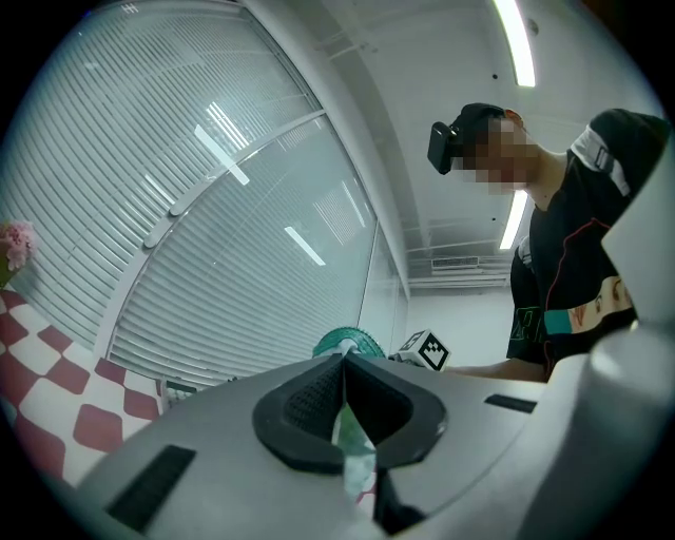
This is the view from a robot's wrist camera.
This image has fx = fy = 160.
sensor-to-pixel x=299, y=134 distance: 668 millimeters
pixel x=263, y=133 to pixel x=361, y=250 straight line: 948 millimeters
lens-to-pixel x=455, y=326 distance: 2445 millimeters
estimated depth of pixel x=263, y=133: 482 millimeters
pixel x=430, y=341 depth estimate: 236 millimeters
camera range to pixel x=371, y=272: 1338 millimeters
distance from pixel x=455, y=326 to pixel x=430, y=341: 3082 millimeters
